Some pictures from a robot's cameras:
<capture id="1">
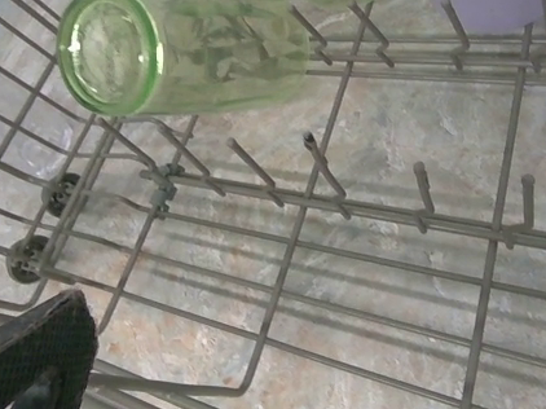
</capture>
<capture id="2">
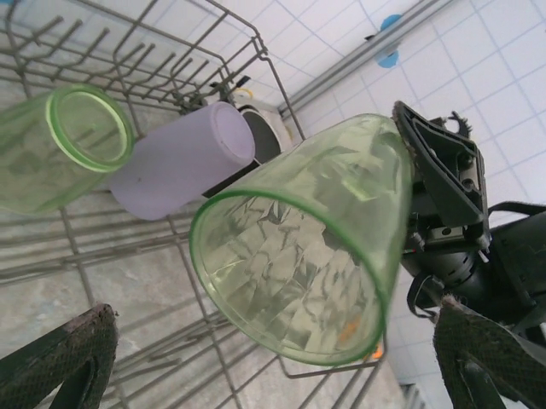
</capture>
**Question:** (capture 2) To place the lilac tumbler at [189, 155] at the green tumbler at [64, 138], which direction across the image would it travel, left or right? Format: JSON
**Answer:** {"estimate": "left"}

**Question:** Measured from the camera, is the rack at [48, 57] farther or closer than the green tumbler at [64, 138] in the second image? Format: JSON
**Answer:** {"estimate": "farther"}

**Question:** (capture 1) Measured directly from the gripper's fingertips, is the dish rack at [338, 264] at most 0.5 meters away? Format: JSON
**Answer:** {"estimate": true}

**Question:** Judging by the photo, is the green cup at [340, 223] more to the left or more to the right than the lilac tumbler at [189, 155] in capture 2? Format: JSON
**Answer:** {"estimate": "right"}

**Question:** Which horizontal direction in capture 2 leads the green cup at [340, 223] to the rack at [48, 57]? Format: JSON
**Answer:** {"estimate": "left"}

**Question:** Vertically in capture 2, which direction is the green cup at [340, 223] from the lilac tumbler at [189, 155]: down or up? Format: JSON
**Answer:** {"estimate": "down"}

